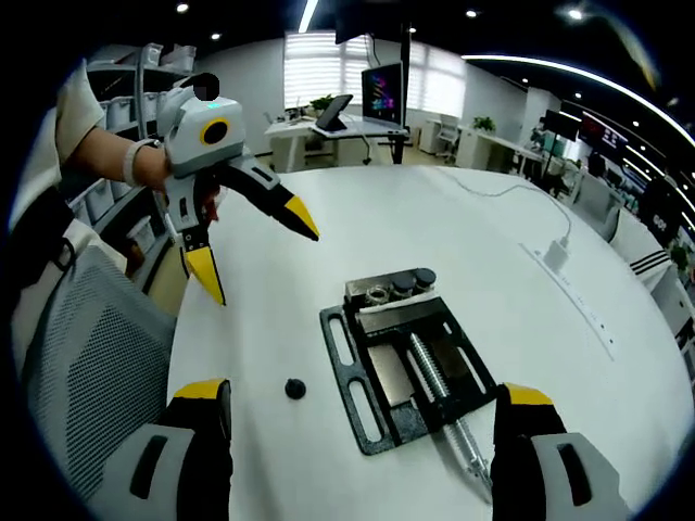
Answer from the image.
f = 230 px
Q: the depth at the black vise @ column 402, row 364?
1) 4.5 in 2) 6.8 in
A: 2) 6.8 in
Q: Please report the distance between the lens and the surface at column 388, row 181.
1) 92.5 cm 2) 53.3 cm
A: 2) 53.3 cm
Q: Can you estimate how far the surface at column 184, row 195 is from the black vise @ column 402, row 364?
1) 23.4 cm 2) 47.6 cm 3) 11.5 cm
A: 1) 23.4 cm
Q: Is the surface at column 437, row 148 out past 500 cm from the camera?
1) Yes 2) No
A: 2) No
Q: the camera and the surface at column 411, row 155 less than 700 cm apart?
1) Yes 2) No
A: 1) Yes
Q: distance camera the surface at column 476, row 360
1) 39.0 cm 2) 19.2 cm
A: 2) 19.2 cm
